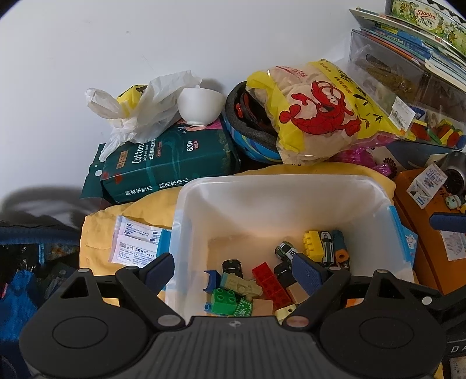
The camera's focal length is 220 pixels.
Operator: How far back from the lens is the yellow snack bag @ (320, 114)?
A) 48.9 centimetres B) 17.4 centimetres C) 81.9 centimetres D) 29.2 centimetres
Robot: D
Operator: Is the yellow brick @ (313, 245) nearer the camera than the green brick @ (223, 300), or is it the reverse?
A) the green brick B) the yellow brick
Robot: A
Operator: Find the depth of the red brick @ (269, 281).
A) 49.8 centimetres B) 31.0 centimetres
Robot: B
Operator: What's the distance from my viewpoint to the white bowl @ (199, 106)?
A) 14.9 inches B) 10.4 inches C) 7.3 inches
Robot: A
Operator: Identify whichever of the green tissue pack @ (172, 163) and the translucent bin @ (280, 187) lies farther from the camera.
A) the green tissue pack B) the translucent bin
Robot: A
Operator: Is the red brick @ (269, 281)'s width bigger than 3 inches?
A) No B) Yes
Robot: A
